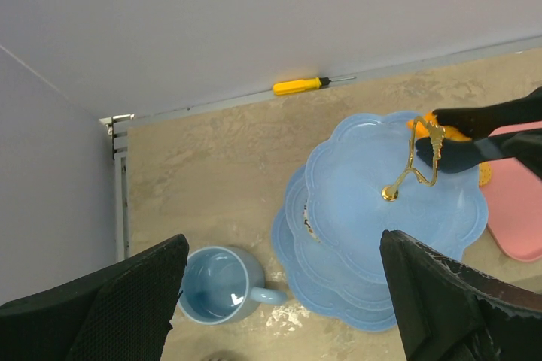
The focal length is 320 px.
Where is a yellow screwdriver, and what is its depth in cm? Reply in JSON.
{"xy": [284, 88], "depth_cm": 56.2}
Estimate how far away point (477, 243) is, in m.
0.469
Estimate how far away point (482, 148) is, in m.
0.209
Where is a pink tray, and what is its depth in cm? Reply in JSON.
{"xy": [534, 227], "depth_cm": 47.0}
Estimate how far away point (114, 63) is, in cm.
45.2
